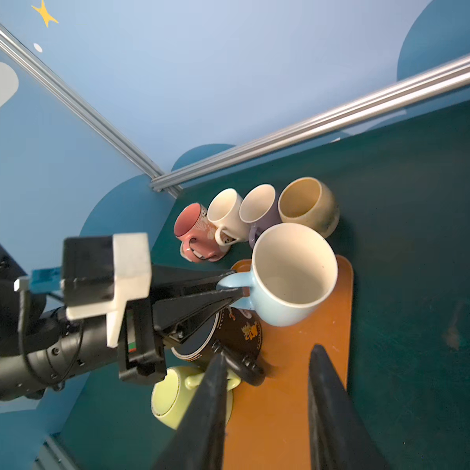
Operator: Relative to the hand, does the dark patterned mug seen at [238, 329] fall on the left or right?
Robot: Left
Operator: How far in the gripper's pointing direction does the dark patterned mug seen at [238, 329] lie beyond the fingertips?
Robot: Approximately 23.7cm
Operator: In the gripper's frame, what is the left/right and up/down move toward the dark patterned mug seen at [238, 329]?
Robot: 2.5cm left, 24.3cm down
